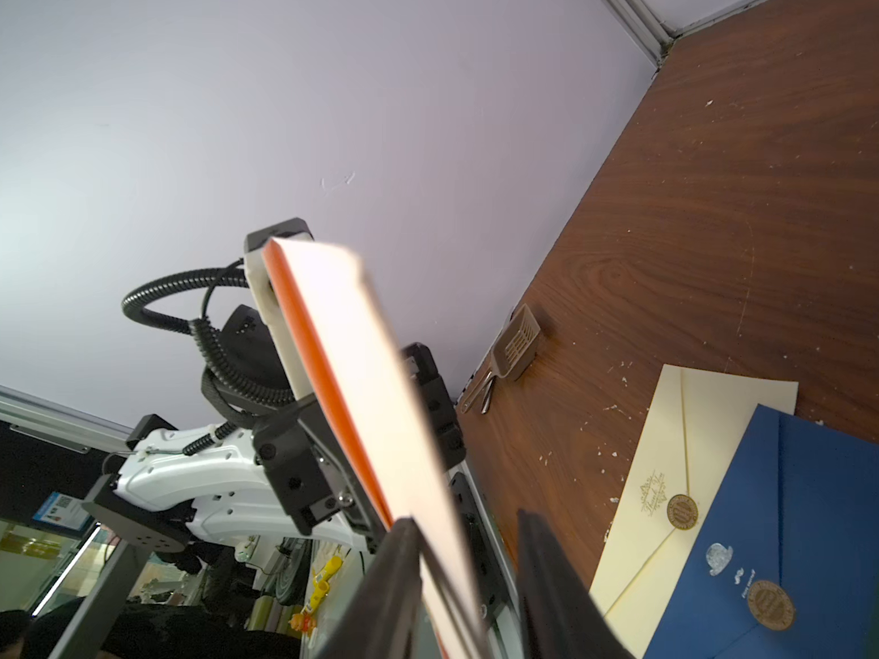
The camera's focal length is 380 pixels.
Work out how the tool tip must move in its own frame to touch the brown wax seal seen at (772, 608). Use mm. It's 209 mm to the right, 183 mm down and 82 mm forward.
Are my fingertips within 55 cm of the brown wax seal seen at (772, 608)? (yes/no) Yes.
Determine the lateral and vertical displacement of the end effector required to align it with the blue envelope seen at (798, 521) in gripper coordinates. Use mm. To center the blue envelope seen at (798, 521) on the tool axis, the gripper moves 236 mm to the right and 145 mm down.
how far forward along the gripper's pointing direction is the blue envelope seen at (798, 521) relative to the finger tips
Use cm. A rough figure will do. About 11 cm along the axis.
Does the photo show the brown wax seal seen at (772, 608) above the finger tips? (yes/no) No.
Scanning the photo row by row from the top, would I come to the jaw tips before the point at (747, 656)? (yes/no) Yes.
